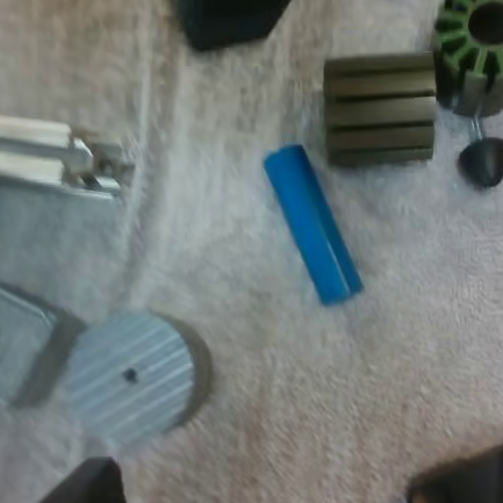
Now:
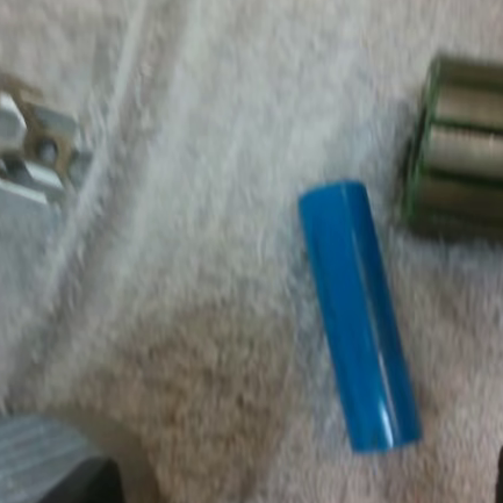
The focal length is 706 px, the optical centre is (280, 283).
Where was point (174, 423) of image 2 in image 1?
[212, 313]
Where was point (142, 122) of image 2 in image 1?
[161, 139]
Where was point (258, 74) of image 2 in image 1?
[227, 95]
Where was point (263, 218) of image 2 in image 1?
[245, 180]
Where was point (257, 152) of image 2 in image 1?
[235, 141]
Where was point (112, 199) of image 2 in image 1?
[150, 187]
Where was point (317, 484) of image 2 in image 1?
[308, 334]
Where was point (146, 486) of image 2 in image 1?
[201, 348]
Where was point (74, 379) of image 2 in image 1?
[147, 300]
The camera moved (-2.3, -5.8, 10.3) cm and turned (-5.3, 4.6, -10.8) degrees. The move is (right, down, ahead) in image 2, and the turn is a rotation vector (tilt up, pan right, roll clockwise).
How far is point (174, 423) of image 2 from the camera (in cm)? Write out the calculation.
In image 1: (212, 313)
Lens distortion: small
Corrected for the turn = (212, 313) rotated by (5.3, -4.6, 10.8) degrees = (156, 229)
Disparity in y = 229 - 423 = -194 px
Pixels from centre = 229 - 283 = -54 px
Depth = (focal length × move down - pixels from centre × move ahead) / disparity = (706 × (-5.8) - (-54) × 10.3) / (-194) = (-4094.8 - (-556.2)) / (-194) = -3538.6 / (-194) = 18.2 cm
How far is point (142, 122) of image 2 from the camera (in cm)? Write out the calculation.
In image 1: (161, 139)
Lens distortion: small
Corrected for the turn = (161, 139) rotated by (5.3, -4.6, 10.8) degrees = (135, 41)
Disparity in y = 41 - 122 = -81 px
Pixels from centre = 41 - 283 = -242 px
Depth = (focal length × move down - pixels from centre × move ahead) / disparity = (706 × (-5.8) - (-242) × 10.3) / (-81) = (-4094.8 - (-2492.6)) / (-81) = -1602.2 / (-81) = 19.8 cm
